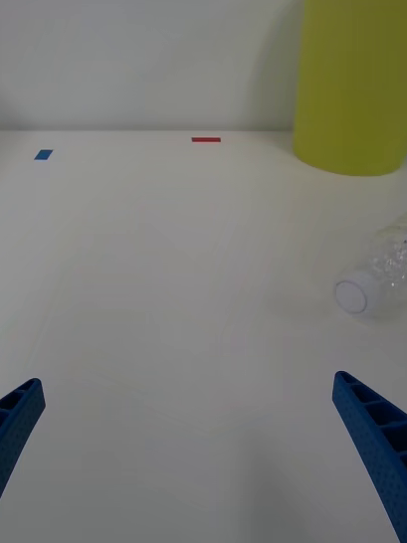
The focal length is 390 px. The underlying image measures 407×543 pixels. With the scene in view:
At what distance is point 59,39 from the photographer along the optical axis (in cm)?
56.4

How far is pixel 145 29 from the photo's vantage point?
559 mm

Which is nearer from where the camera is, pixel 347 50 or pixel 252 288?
pixel 252 288

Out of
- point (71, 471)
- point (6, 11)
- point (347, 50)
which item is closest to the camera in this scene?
point (71, 471)

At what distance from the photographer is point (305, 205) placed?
46.6 cm

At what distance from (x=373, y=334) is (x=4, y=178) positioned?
479mm

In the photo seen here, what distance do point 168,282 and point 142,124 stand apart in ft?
1.28

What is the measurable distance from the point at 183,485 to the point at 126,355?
0.10 meters

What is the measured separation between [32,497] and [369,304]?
0.871 feet

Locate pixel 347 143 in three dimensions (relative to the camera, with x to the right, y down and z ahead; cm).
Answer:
(18.4, -16.3, 50.5)

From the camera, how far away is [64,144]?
59.8cm

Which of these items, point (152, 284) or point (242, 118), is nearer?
point (152, 284)

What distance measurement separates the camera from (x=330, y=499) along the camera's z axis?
0.22m

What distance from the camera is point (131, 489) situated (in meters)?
0.22

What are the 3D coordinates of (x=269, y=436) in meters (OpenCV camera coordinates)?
(0.041, 0.104, 0.246)

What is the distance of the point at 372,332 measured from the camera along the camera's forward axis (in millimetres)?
313

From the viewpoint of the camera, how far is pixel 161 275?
0.36 m

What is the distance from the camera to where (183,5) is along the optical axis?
0.54m

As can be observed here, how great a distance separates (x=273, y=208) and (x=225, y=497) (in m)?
0.32

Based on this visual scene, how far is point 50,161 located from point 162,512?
0.49 meters

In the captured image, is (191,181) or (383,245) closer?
(383,245)

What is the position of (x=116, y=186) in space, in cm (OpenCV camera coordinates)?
(-11.1, -10.9, 49.8)

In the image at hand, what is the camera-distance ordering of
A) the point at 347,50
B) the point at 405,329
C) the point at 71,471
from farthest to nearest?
1. the point at 347,50
2. the point at 405,329
3. the point at 71,471
